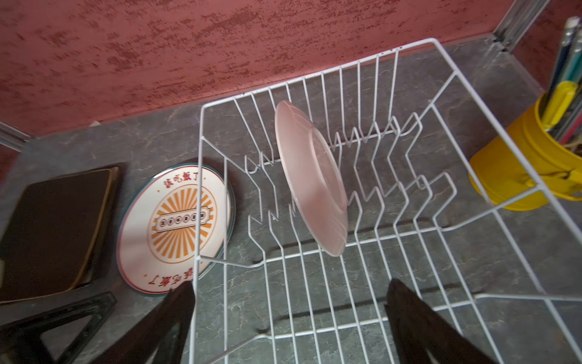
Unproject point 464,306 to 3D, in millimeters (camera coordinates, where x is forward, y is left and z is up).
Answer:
(239, -208, -142)

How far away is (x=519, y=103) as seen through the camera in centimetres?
33.2

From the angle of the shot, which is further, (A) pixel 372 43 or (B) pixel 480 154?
(A) pixel 372 43

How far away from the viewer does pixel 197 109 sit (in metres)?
0.465

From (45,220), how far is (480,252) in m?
0.710

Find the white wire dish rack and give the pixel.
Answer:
(409, 233)

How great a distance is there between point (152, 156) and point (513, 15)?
0.764 m

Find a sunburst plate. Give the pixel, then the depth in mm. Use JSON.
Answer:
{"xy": [176, 220], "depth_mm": 348}

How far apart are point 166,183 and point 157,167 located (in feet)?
0.220

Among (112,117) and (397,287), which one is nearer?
(397,287)

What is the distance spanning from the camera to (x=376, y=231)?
0.285 meters

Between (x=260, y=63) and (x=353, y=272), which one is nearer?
(x=353, y=272)

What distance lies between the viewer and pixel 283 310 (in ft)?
0.895

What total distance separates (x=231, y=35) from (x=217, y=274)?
395 mm

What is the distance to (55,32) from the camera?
0.356 m

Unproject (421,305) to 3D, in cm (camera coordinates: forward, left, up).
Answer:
(7.2, -4.8, -4.3)

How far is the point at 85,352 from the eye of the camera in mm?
300

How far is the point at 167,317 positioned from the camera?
78 millimetres

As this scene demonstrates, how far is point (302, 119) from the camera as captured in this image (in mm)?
228

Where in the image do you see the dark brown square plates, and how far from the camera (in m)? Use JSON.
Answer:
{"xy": [53, 230], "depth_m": 0.371}
